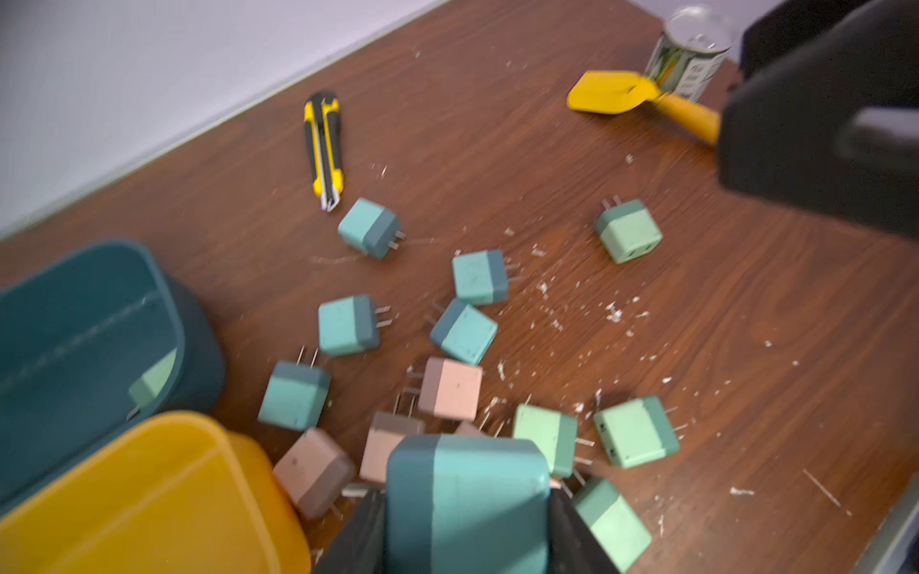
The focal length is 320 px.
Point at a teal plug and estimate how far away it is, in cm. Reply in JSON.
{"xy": [464, 331], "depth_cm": 26.7}
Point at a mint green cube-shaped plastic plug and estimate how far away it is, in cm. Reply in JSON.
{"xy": [627, 228], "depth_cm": 30.2}
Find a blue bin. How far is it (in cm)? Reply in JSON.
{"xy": [100, 315], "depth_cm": 30.0}
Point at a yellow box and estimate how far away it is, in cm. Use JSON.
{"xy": [173, 501], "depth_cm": 24.8}
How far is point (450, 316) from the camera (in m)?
0.273
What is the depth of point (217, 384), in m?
0.269
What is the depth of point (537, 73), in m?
0.424
